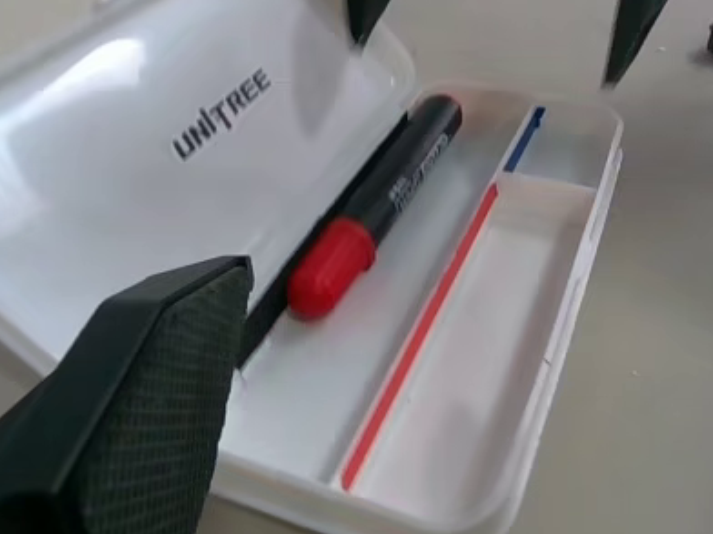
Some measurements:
(1) To grasp the red marker, what opening width is needed (cm)? Leave out the unit.
Solution: 1.8
(2) Compute the depth of the red marker in camera coordinates. Answer in cm. Leave out the unit.
Solution: 23.6
